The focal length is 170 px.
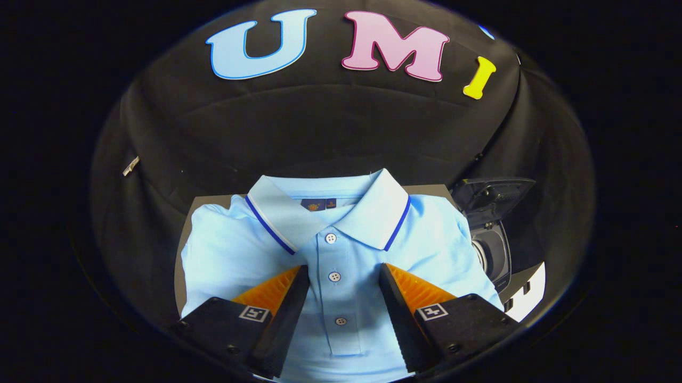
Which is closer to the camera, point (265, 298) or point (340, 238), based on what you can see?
point (265, 298)

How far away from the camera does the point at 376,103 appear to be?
0.514m

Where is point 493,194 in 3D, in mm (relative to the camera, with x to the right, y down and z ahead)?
(326, -11, 280)

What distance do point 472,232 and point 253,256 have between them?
53.7 cm

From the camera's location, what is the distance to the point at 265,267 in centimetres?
13.5

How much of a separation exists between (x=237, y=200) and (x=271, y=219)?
0.059 m

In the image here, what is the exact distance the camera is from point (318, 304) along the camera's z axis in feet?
0.382

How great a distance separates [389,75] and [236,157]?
66.0 centimetres

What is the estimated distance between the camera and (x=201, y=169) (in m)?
0.570

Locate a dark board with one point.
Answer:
(180, 273)

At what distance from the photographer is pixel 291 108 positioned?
47.7 cm

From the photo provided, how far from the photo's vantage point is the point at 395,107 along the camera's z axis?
536 mm

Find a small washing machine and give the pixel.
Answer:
(493,250)

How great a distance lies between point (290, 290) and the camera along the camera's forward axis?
0.316ft

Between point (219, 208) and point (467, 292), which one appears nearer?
point (467, 292)

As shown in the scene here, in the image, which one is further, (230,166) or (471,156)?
(471,156)

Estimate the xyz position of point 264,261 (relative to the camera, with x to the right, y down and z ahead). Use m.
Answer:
(-0.073, 0.067, 0.138)

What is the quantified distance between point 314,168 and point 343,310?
0.679 metres

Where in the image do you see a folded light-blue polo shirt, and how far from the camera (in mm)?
(341, 250), 149 mm

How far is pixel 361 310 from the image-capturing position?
0.113 metres
